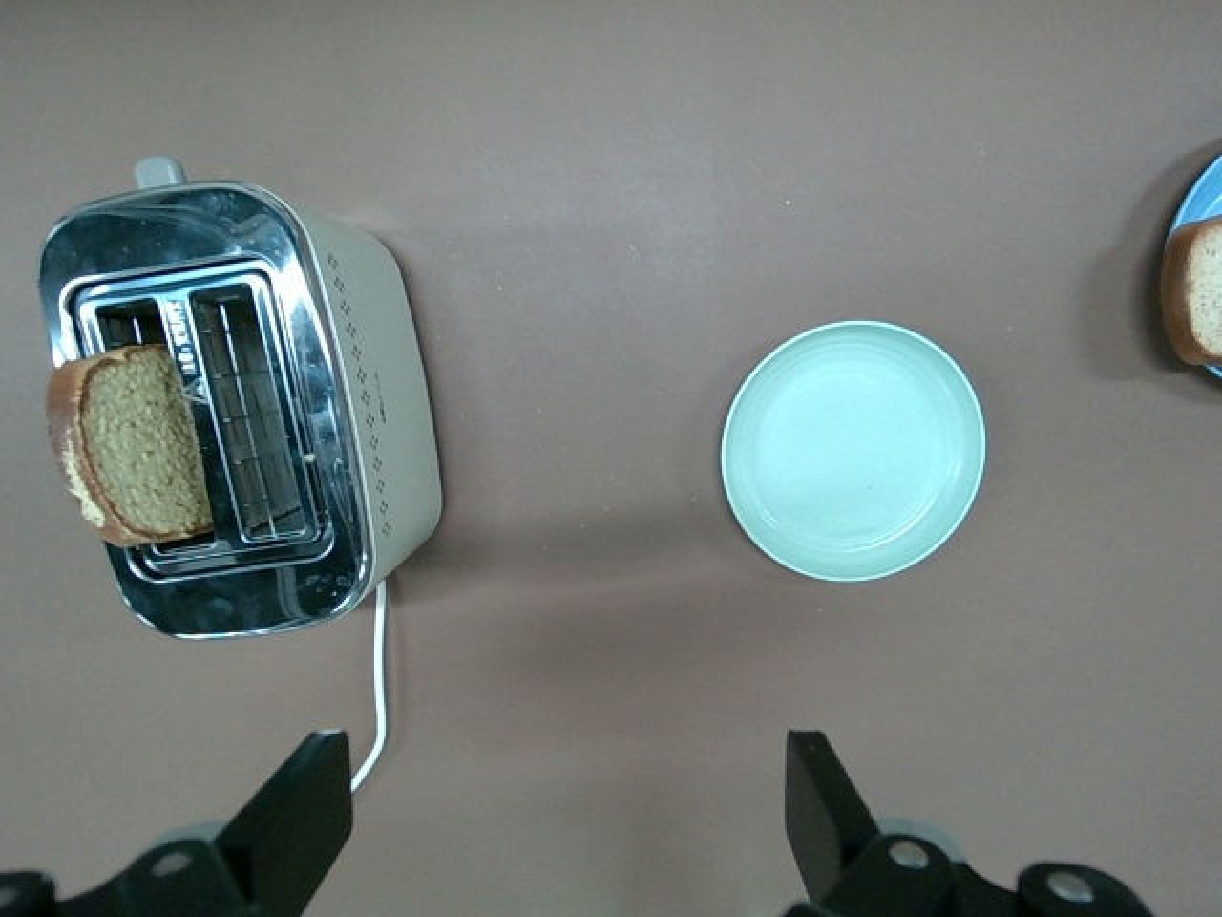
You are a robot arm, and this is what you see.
Question: Which object is larger in real-world size, the bread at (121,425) or the blue plate at (854,428)?
A) the bread B) the blue plate
Answer: B

Question: relative to the camera, is the bread farther or closer than the blue plate at (854,428)?
A) closer B) farther
Answer: A

Question: From the bread at (121,425), in which camera directions and by how much does the toaster at (277,306) lie? Left/right, up/down, forward/back please.
A) left: 7.6 centimetres, then down: 6.4 centimetres, then forward: 1.3 centimetres B) right: 7.6 centimetres, then up: 6.4 centimetres, then forward: 1.3 centimetres C) left: 7.6 centimetres, then up: 6.4 centimetres, then forward: 1.3 centimetres D) right: 7.6 centimetres, then down: 6.4 centimetres, then forward: 1.3 centimetres
Answer: B

